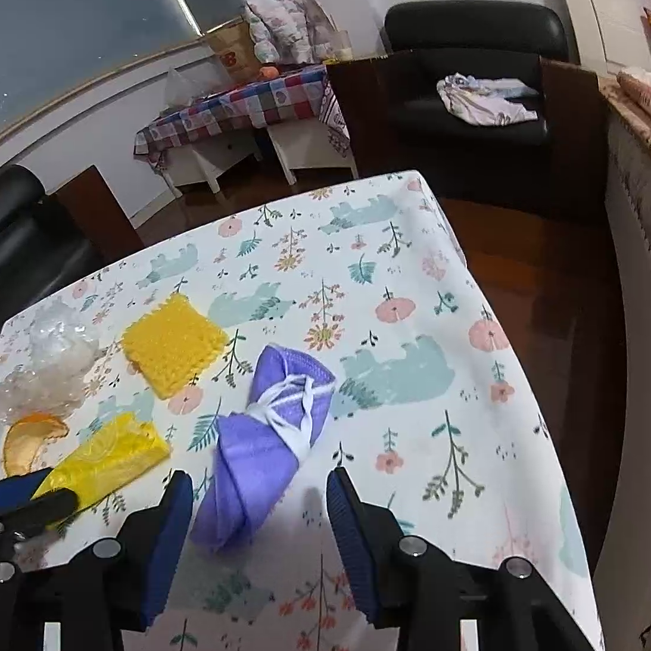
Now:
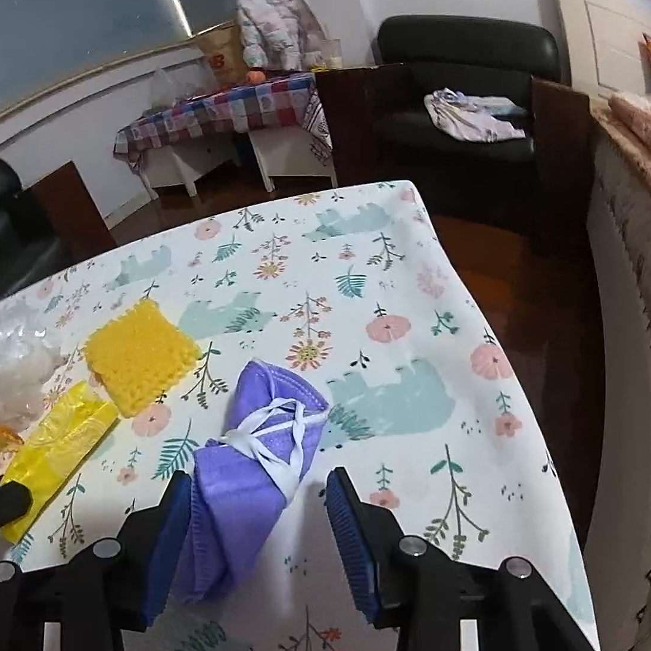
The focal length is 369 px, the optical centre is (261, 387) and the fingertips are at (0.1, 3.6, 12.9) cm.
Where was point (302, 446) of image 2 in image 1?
[311, 414]
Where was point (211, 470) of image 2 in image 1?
[230, 436]
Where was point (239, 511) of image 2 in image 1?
[256, 469]
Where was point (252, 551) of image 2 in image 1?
[272, 503]
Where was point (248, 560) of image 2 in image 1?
[269, 511]
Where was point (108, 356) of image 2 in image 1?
[143, 346]
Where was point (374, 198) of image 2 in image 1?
[383, 189]
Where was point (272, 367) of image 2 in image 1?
[286, 349]
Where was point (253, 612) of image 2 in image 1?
[274, 560]
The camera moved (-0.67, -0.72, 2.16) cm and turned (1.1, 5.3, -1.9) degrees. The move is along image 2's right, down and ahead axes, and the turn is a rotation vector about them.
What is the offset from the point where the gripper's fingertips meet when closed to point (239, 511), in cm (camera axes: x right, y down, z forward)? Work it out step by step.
In image 1: (256, 469)
Lens distortion: too large to triangulate
Depth by eye: about 11.5 cm
Right of the camera: about -0.7 cm
Down from the camera: about 4.1 cm
Offset = (right, down, depth) - fingertips = (-0.7, 4.1, 11.5) - (0.1, 3.6, 12.9) = (-0.8, 0.5, -1.4) cm
Between the fingers? yes
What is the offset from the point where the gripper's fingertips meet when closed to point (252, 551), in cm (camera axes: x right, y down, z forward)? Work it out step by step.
In image 1: (272, 503)
Lens distortion: too large to triangulate
Depth by eye: about 11.5 cm
Right of the camera: about -0.3 cm
Down from the camera: about 5.5 cm
Offset = (right, down, depth) - fingertips = (-0.3, 5.5, 11.5) - (0.1, 3.6, 12.9) = (-0.4, 1.9, -1.4) cm
Between the fingers? maybe
